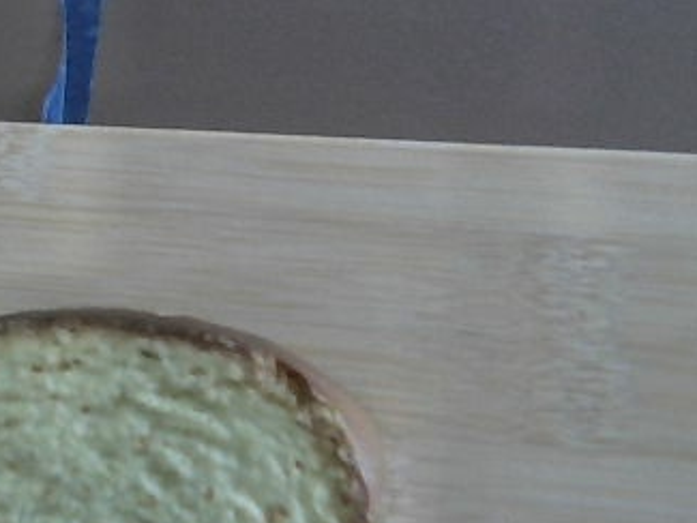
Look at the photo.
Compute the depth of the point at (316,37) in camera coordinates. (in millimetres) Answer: roughly 214 millimetres
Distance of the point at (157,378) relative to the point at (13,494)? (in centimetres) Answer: roughly 3.3 centimetres
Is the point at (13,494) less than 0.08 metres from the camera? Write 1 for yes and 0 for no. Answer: 0
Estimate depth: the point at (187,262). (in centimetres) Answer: roughly 19.4 centimetres
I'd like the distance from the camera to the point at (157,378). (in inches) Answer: roughly 6.7 inches
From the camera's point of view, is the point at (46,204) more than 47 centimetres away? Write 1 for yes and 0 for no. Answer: 0
